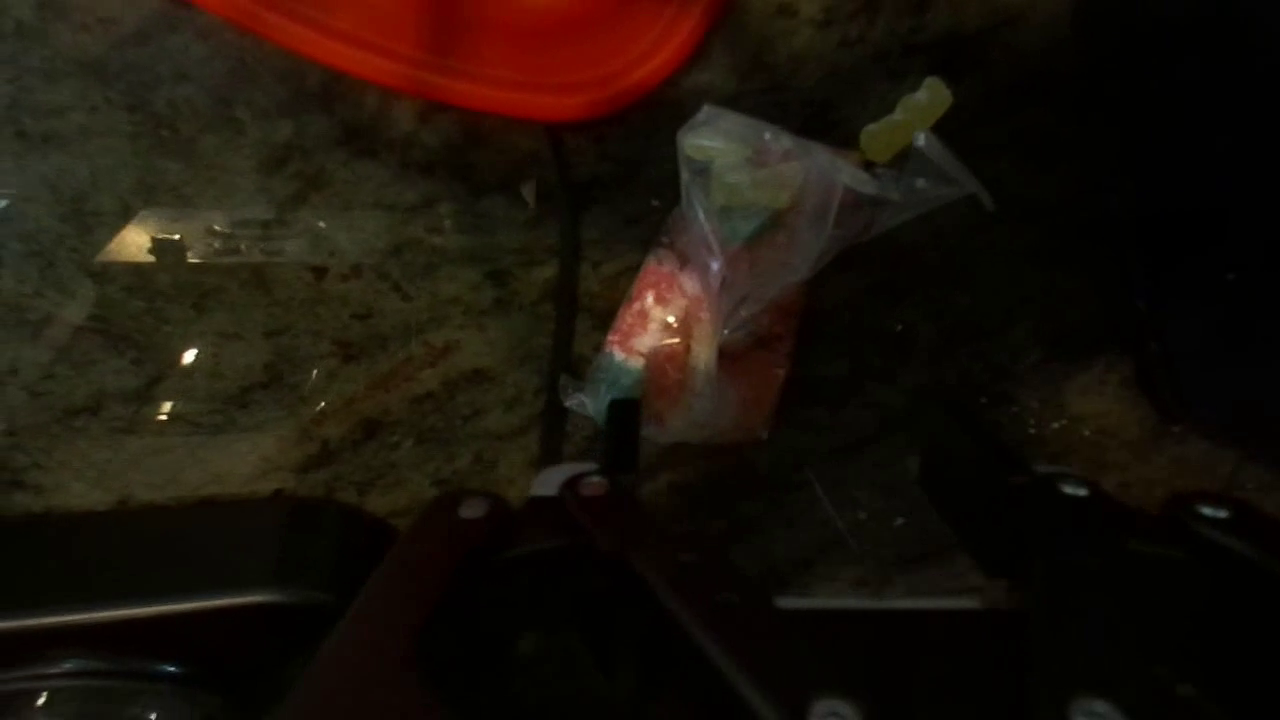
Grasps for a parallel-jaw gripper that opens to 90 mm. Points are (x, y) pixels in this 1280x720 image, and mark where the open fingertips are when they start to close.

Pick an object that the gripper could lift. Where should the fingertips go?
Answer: [[610, 262], [815, 302]]

